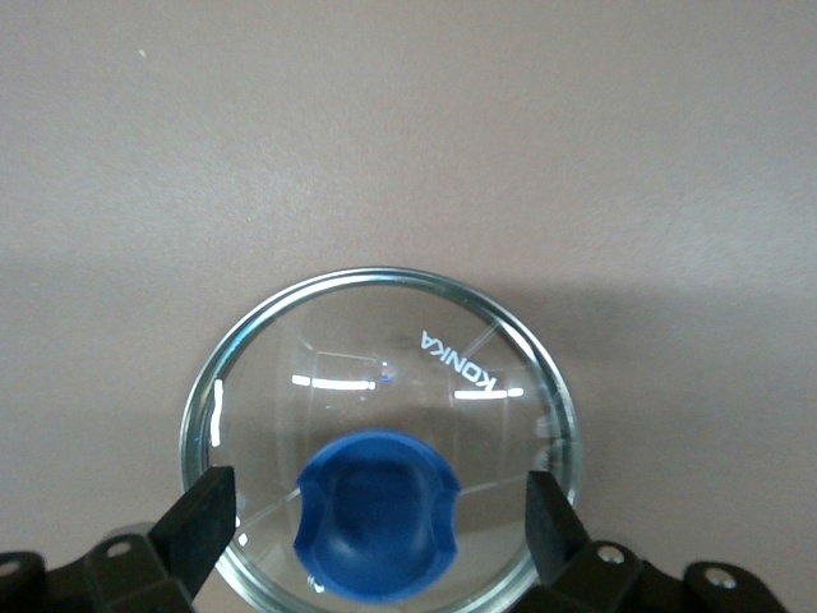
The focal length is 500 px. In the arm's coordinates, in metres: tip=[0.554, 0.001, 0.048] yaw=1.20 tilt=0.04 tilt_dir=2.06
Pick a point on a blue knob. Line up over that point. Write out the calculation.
Blue knob: at (377, 511)
Going straight down, the gripper lands at: (381, 494)
Error right in the image ≈ -0.002 m
Error up in the image ≈ -0.005 m
Image right, in the arm's axes = (cos(yaw), sin(yaw)) = (cos(1.20), sin(1.20)) = (0.362, 0.932)
Image up, in the arm's axes = (-sin(yaw), cos(yaw)) = (-0.932, 0.362)
Move = error right × image right + error up × image up = -0.002 × (0.362, 0.932) + (-0.005) × (-0.932, 0.362) = (0.004, -0.004) m
Goal = tip + move = (0.554, 0.001) + (0.004, -0.004) = (0.558, -0.003) m
Length of the move = √(0.004² + (-0.004)²) = 0.006 m
Lined up before moving (within 0.02 m)? 0.006 < 0.02, so yes
